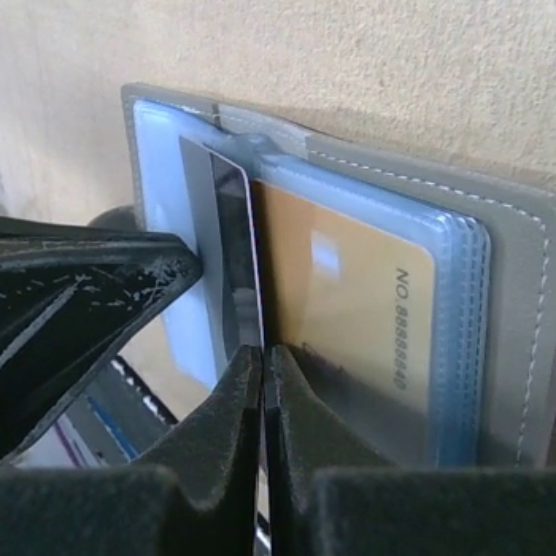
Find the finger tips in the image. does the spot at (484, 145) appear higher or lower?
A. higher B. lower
A
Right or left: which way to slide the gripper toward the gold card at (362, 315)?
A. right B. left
A
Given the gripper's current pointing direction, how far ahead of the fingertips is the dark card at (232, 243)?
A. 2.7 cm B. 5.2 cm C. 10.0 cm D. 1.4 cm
A
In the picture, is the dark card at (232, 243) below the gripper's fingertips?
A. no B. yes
A
